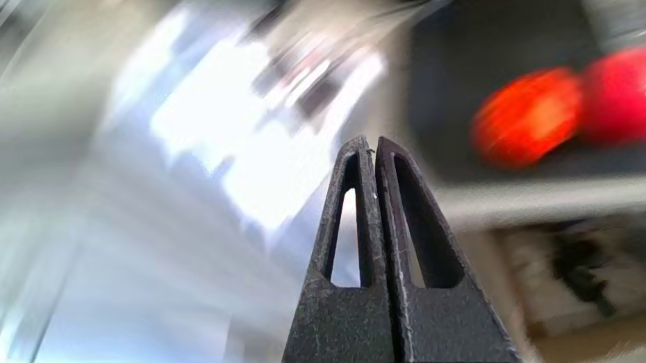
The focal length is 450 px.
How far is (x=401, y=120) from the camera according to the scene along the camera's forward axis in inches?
22.74

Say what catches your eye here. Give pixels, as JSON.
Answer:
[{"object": "deeper red apple", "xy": [642, 91]}]

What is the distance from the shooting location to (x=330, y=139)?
537 mm

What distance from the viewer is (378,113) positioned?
59.8cm

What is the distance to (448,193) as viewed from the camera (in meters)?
0.493

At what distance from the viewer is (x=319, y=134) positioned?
0.539 metres

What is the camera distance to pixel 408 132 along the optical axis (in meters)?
0.560
